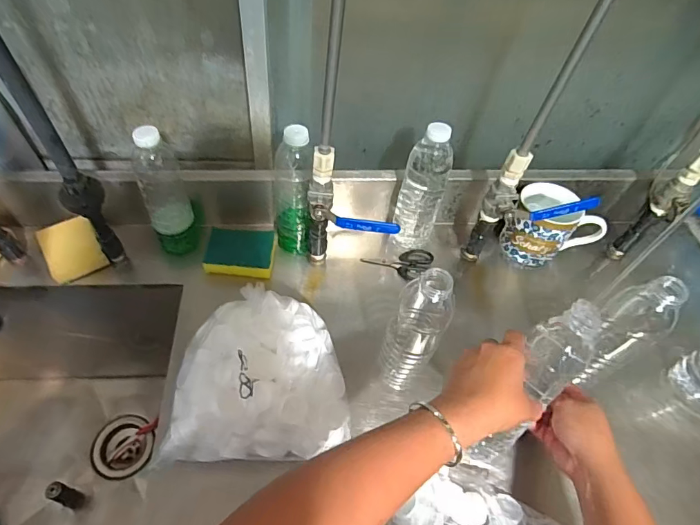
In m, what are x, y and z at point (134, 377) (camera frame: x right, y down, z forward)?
(-0.493, 0.263, 0.934)

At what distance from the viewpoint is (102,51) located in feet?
1.926

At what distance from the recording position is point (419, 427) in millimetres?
348

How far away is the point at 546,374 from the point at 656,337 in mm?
136

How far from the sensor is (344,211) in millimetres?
684

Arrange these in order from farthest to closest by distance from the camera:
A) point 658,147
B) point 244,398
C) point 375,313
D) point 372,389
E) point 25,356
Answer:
1. point 25,356
2. point 658,147
3. point 375,313
4. point 372,389
5. point 244,398

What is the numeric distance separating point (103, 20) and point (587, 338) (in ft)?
2.306

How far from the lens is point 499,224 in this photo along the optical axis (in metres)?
0.724

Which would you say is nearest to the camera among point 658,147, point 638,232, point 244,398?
point 244,398

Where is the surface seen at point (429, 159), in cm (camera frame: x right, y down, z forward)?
(10.5, -13.9, 58.4)

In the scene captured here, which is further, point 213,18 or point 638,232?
point 638,232

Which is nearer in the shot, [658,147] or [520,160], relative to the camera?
[520,160]

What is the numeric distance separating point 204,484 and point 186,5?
613 mm

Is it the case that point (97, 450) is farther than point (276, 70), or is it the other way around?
point (97, 450)

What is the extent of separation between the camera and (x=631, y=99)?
69.2cm

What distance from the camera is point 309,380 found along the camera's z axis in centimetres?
48.5

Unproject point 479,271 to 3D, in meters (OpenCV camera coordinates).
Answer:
(0.212, 0.015, 0.726)

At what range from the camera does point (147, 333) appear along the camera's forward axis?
0.929 meters

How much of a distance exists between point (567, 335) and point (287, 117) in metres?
0.481

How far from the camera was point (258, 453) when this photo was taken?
46.8cm

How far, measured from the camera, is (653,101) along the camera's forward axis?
2.292 feet

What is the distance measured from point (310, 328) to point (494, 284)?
0.329 meters

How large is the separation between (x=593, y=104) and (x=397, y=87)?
308mm
